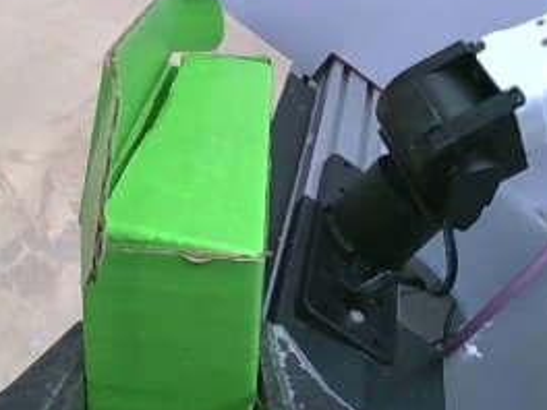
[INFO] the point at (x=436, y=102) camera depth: 19 in
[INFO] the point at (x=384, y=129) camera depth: 20 in
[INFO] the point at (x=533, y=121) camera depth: 18 in
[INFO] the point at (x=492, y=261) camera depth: 27 in
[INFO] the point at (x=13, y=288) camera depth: 14 in
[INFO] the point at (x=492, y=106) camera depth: 18 in
